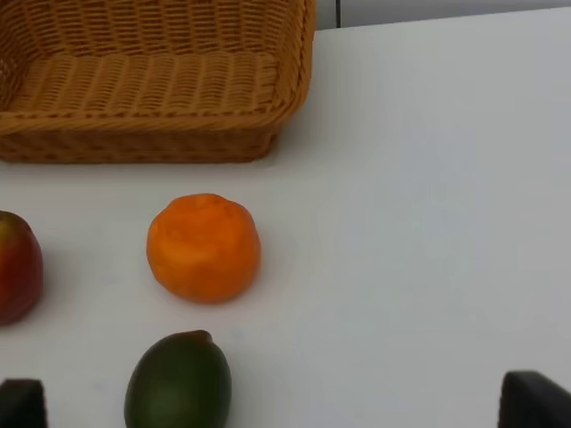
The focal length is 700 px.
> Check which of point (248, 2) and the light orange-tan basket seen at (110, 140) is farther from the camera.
point (248, 2)
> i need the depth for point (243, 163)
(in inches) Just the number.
21.9
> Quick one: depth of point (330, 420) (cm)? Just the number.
40.1
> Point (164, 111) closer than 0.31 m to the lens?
no
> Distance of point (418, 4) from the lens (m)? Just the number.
0.702
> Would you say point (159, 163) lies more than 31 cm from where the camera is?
yes
